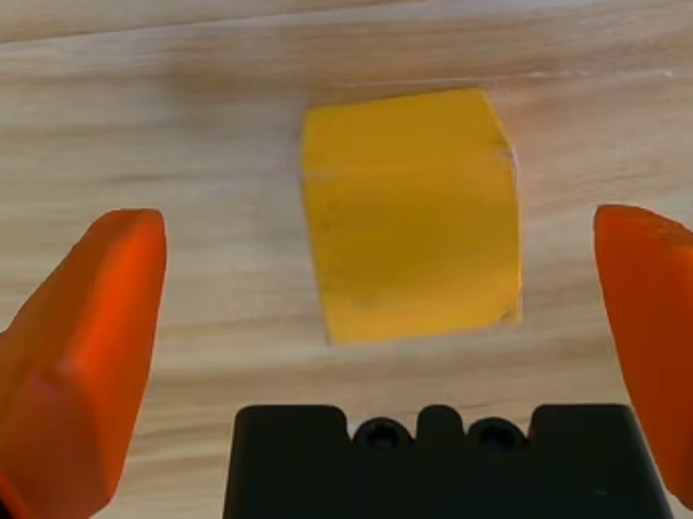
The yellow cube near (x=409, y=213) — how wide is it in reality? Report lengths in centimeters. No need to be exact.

about 4 cm

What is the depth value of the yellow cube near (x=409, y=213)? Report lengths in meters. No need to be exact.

about 0.15 m

